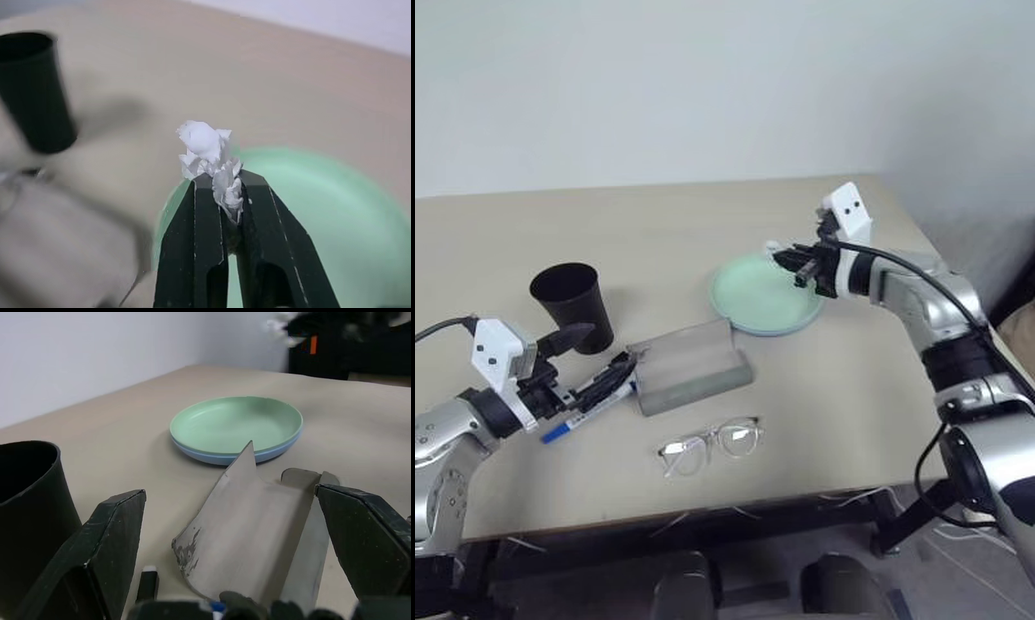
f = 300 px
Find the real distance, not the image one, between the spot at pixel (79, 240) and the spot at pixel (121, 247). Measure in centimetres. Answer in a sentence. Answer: Going straight from the spot at pixel (79, 240) to the spot at pixel (121, 247) covers 3.6 cm.
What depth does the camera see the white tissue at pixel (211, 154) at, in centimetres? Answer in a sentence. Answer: The z-distance from the camera to the white tissue at pixel (211, 154) is 8.9 cm.
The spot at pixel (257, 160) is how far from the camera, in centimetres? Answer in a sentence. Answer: The spot at pixel (257, 160) has a depth from the camera of 29.2 cm.
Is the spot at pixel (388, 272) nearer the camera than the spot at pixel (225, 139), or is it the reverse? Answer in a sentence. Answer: Between the spot at pixel (225, 139) and the spot at pixel (388, 272), the nearer to the camera turns out to be the spot at pixel (225, 139).
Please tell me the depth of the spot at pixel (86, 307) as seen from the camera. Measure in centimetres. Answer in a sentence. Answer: Relative to the camera, the spot at pixel (86, 307) sits at a depth of 20.3 cm.
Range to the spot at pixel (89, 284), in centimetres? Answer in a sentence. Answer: Along the camera's viewing axis, the spot at pixel (89, 284) is 21.4 cm out.
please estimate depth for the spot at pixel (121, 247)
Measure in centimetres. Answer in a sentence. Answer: Along the camera's viewing axis, the spot at pixel (121, 247) is 24.0 cm out.
